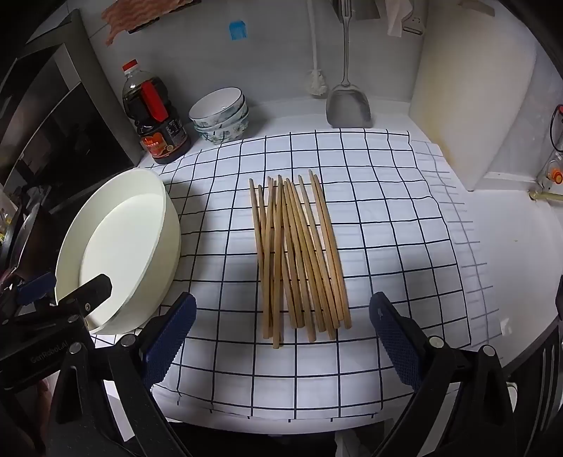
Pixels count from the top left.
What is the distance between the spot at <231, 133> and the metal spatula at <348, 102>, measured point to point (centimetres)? 23.8
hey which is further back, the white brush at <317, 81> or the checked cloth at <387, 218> white brush
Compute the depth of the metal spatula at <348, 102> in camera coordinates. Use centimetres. 34.5
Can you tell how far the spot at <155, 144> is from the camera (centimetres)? 37.2
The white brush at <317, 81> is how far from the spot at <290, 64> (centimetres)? 6.8
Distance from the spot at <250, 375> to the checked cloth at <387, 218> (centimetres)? 27.7
